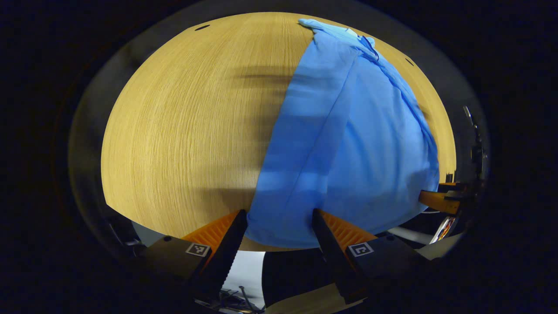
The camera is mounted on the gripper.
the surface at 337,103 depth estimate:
14.7 cm
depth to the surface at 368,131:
15.0 cm
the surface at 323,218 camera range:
12.1 cm
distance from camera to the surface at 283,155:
14.1 cm
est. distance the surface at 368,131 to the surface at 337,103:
5.6 cm
